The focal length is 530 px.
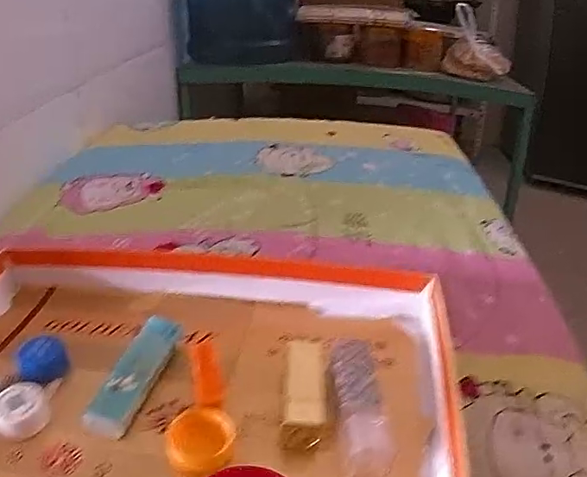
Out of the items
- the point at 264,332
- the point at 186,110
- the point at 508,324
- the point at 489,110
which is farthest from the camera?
the point at 489,110

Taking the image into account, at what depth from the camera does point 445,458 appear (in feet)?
0.708

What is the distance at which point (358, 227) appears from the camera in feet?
1.486

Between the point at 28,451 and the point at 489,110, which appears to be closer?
the point at 28,451

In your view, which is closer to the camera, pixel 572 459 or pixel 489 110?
pixel 572 459

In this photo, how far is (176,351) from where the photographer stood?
293mm

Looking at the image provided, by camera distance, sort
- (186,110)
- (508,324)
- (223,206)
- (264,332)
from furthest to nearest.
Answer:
(186,110) > (223,206) > (508,324) > (264,332)

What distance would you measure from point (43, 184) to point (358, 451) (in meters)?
0.500

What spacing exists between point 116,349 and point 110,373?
0.023 m

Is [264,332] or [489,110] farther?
[489,110]

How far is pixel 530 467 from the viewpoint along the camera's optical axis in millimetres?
230

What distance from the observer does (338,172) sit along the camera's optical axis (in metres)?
0.570

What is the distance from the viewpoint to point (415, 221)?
0.470m

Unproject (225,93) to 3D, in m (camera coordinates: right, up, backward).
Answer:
(-0.212, 0.488, -1.708)

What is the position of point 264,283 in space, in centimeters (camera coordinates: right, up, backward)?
(-1.8, -2.9, -33.7)

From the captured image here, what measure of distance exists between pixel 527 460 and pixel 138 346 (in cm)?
21.7

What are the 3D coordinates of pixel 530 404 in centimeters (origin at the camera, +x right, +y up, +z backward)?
(13.7, -8.7, -27.1)

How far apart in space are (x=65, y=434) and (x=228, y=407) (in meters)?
0.085

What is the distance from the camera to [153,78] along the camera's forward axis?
3.325 ft

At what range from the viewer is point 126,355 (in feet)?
0.884

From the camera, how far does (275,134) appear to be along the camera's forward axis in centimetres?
69.8

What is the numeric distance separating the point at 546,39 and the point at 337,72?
1.227 m

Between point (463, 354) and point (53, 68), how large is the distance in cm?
59.1
